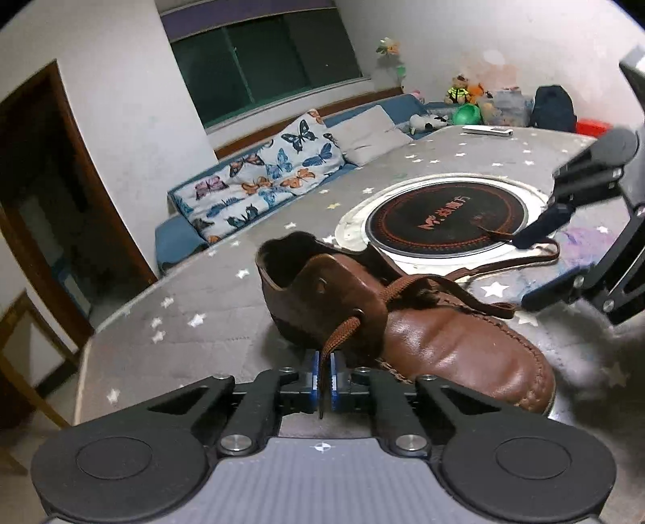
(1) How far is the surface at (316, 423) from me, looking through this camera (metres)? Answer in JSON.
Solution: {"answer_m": 0.199}
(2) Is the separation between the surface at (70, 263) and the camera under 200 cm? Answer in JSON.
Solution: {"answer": false}
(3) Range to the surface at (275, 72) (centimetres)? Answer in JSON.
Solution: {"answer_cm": 236.8}
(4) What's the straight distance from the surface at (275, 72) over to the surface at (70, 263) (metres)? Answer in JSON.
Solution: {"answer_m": 3.038}
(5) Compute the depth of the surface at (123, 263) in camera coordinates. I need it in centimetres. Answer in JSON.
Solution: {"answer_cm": 334.7}
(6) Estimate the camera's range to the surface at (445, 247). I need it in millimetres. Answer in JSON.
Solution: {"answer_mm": 324}
